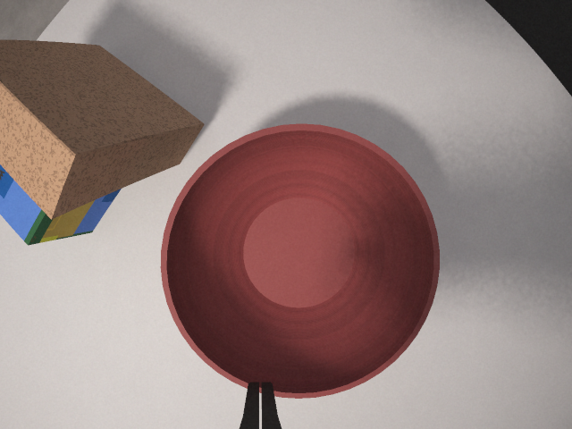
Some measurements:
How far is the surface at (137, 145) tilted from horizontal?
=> approx. 90 degrees
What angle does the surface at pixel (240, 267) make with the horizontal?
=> approx. 39 degrees
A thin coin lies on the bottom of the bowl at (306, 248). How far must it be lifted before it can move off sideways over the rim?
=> approx. 4.0cm
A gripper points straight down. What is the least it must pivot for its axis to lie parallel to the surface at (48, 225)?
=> approx. 0 degrees
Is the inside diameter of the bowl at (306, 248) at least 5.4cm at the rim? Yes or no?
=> yes
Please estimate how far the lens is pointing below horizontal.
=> approx. 87 degrees
